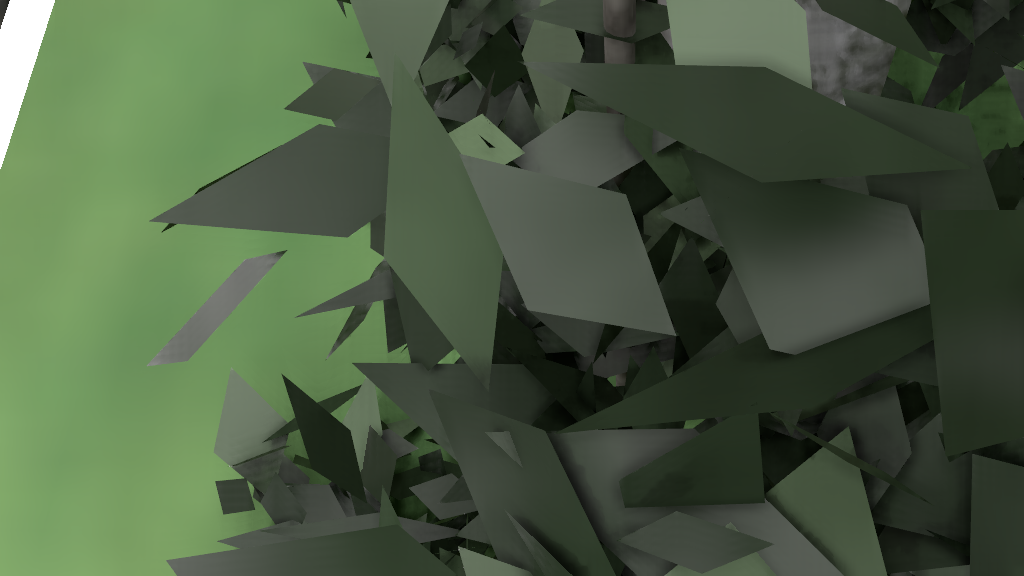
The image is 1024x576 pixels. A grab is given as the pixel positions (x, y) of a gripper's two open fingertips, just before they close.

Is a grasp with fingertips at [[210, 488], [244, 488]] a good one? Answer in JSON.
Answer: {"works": false, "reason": "finger_hits_object"}

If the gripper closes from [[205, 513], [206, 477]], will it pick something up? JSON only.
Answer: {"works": false, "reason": "misses"}

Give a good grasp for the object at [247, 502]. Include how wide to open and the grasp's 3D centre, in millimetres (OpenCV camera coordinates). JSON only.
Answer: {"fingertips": [[207, 480], [263, 492]], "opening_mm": 86, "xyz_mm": [-366, 263, 1183]}

